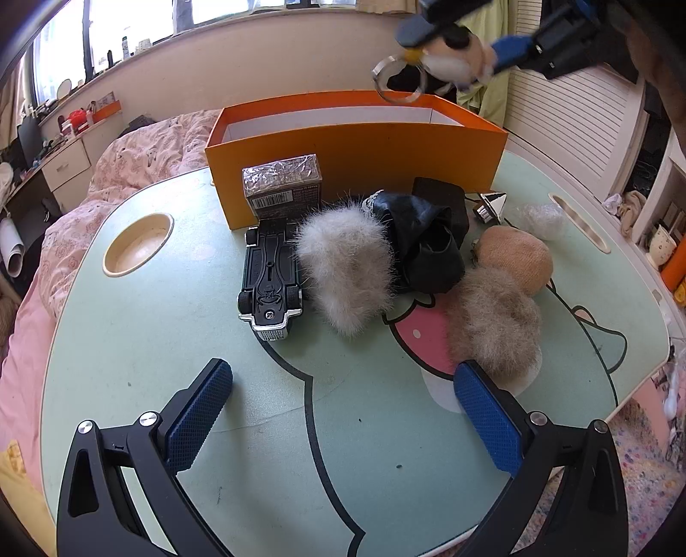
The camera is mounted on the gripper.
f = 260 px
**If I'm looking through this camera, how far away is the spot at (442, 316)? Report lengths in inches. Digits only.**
5.3

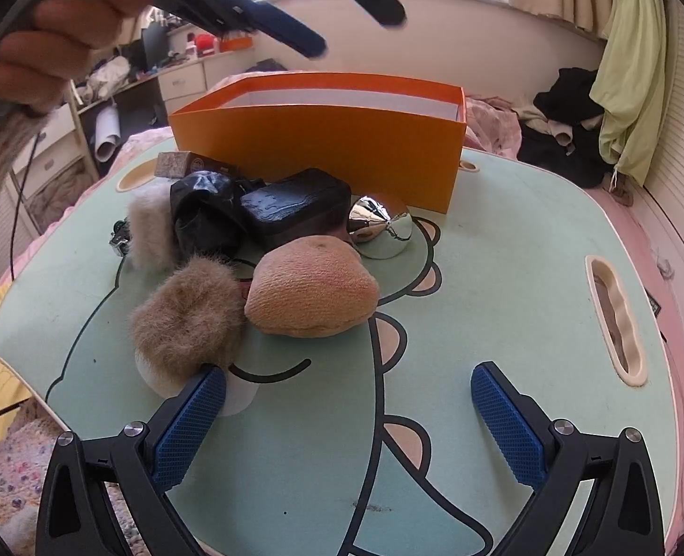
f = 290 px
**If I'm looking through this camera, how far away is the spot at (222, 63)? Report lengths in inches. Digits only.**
43.3

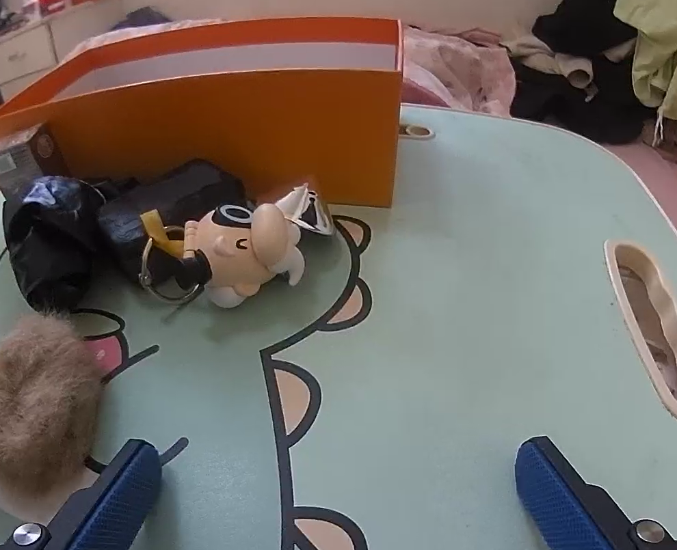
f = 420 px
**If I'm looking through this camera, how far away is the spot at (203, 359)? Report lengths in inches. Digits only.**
5.4

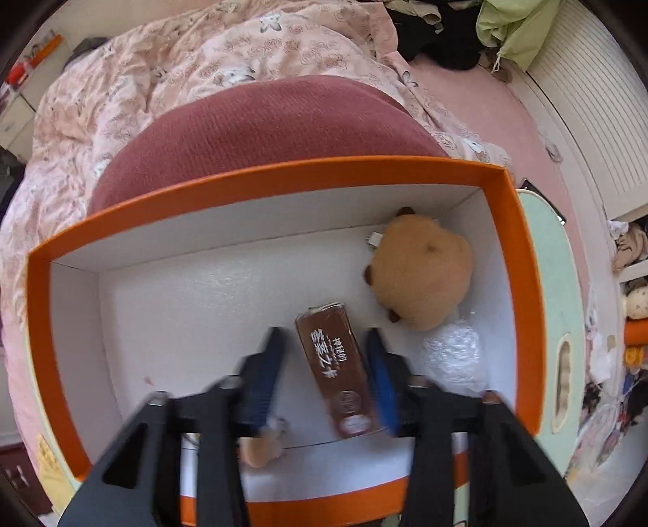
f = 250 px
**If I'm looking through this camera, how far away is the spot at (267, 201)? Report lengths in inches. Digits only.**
3.8

